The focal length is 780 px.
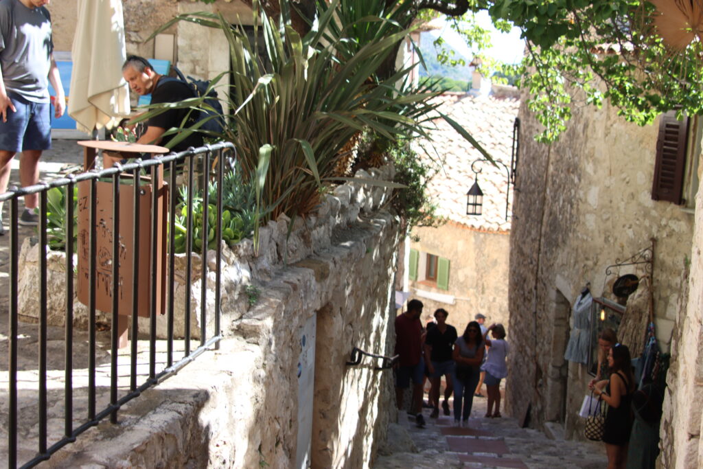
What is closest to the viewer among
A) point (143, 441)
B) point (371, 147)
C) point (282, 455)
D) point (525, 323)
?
point (143, 441)

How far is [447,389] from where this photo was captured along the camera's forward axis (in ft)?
35.1

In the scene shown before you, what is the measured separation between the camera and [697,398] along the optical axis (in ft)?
10.9

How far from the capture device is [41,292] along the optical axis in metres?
2.07

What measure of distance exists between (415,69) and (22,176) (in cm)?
1266

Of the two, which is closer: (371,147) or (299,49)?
(299,49)

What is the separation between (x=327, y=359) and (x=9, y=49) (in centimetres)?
255

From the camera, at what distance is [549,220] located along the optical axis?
1153 cm

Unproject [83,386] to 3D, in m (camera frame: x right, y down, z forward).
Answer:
(-0.98, 0.55, 2.85)

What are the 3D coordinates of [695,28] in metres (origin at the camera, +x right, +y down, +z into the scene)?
(1.90, -1.14, 4.30)

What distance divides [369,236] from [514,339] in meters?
9.06

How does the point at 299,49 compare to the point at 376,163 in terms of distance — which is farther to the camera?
the point at 376,163

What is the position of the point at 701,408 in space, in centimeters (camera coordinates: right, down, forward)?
(150, 75, 333)

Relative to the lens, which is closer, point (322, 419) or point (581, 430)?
point (322, 419)

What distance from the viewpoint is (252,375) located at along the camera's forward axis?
3.21 metres

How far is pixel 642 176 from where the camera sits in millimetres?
8156

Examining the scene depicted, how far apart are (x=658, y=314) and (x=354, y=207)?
3491 mm

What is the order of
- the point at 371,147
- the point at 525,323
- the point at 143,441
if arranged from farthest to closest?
the point at 525,323
the point at 371,147
the point at 143,441

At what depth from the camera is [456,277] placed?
2028 cm

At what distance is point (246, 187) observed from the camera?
4078mm

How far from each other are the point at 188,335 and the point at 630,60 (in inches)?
250

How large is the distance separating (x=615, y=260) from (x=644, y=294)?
913 millimetres

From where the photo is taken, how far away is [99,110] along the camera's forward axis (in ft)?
15.2
